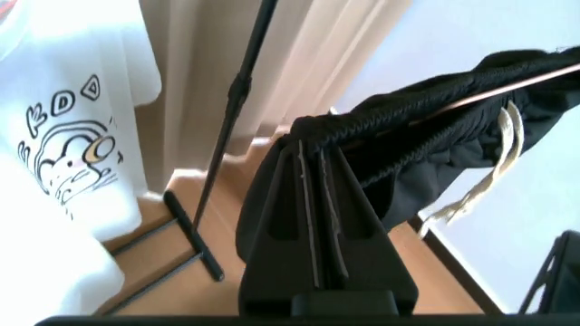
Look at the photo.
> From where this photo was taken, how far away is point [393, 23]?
Around 126.8 cm.
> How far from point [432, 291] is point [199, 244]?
Around 108.7 cm.
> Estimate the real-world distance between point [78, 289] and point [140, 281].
Around 51.5 cm.
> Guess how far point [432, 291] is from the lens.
Around 138.1 cm.
